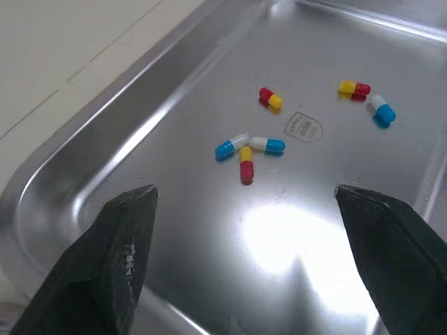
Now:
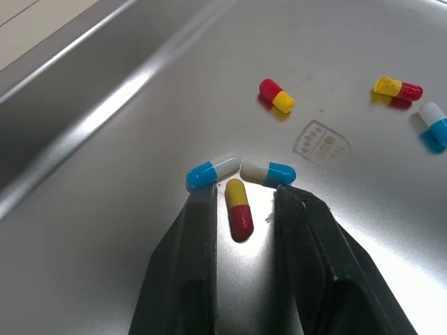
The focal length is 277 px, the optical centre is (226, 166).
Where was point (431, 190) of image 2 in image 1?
[378, 150]
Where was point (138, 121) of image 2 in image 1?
[180, 120]
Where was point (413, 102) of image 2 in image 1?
[366, 96]
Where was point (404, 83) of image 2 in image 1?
[357, 83]
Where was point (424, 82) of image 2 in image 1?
[376, 81]
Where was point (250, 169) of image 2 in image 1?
[255, 143]
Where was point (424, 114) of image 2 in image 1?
[372, 102]
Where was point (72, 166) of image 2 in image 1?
[141, 149]
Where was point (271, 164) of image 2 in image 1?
[268, 139]
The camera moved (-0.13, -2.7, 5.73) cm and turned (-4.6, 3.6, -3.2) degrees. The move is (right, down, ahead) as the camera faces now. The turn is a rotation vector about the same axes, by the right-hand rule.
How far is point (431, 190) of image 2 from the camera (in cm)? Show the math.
Same point in image 1: (378, 150)
Lens distortion: small
Corrected for the turn = (378, 150) rotated by (4.6, -3.6, 3.2) degrees = (358, 136)
Parallax in x = 358 − 431 = -73 px
Pixels from centre = 358 − 226 = 132 px
Depth = (focal length × move right − pixels from centre × move ahead) ÷ parallax = (277 × (-0.13) − 132 × 5.73) ÷ (-73) = (-36.01 − 756.36) ÷ (-73) = -792.37 ÷ (-73) = 10.9 cm
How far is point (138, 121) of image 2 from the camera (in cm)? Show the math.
Same point in image 1: (180, 120)
Lens distortion: small
Corrected for the turn = (180, 120) rotated by (4.6, -3.6, 3.2) degrees = (164, 93)
Parallax in y = 93 − 121 = -28 px
Pixels from centre = 93 − 166 = -73 px
Depth = (focal length × move down − pixels from centre × move ahead) ÷ parallax = (277 × (-2.7) − (-73) × 5.73) ÷ (-28) = (-747.9 − (-418.29)) ÷ (-28) = -329.61 ÷ (-28) = 11.8 cm
